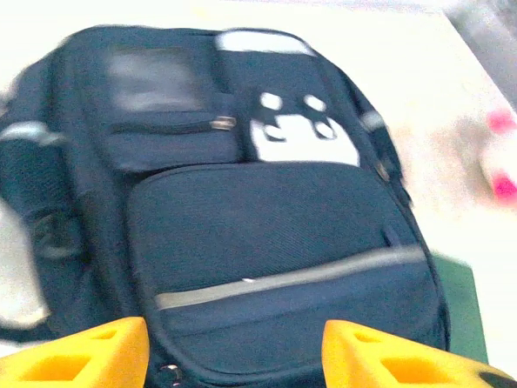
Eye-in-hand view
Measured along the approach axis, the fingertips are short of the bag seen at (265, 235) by 15.0 cm.
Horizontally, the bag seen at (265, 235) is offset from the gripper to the right.
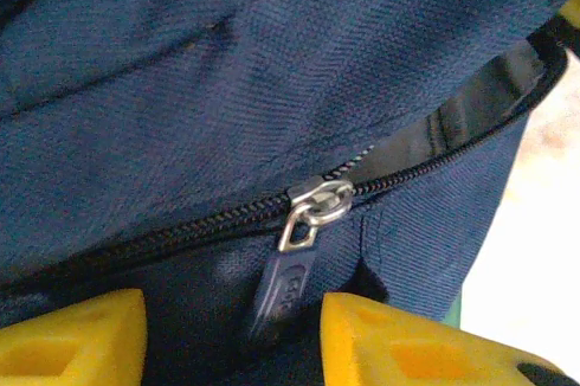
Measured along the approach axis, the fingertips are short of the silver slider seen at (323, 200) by 0.6 cm.
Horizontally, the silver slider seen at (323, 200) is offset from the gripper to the right.
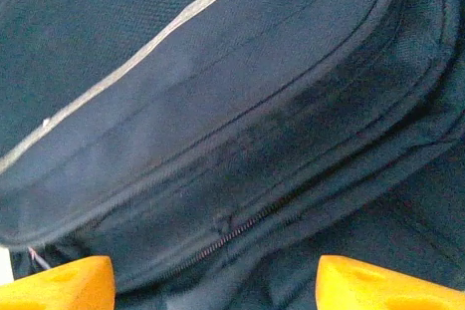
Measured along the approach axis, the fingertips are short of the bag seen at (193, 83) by 7.3 cm.
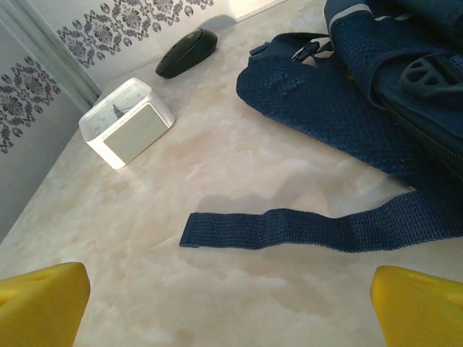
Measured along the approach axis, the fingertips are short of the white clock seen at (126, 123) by 19.5 cm.
